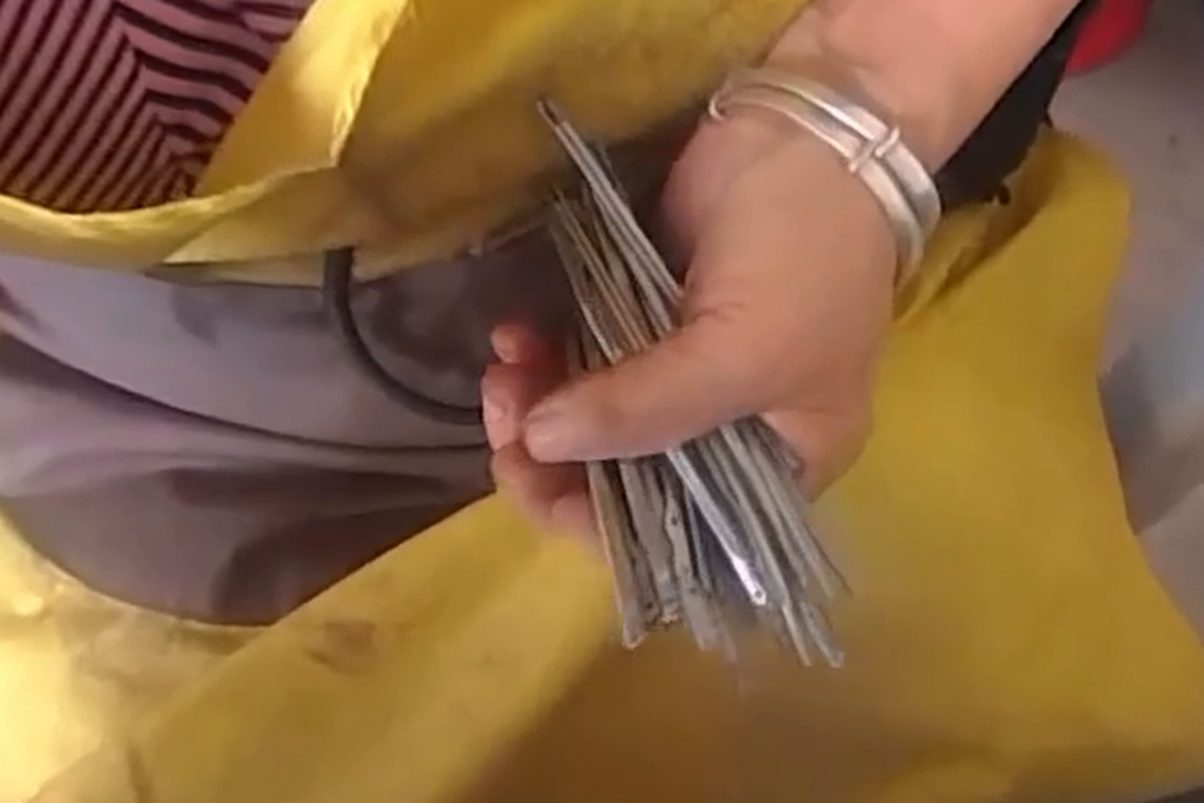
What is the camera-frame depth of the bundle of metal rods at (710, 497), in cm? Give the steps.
Edges: (564, 117), (699, 648)
Actual size parallel to the image plane: about 12.8 cm
Apparent size = sqrt((699 - 564)^2 + (648 - 117)^2) = 548 px
Focal length: about 1150 px
Distance from the camera = focal length * actual size / apparent size = 1150 * 12.8 / 548 = 26.9 cm
